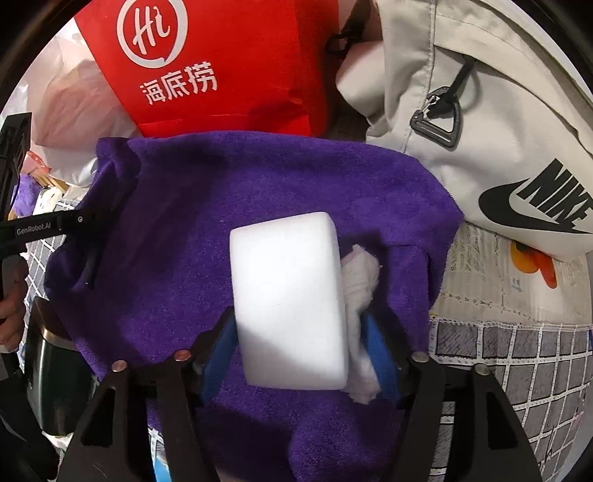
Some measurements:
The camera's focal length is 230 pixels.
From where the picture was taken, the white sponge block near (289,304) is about 10.0 cm away.
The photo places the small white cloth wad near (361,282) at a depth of 11.2 cm.
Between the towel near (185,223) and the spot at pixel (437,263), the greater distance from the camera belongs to the towel near (185,223).
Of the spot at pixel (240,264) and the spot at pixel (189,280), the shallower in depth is the spot at pixel (240,264).
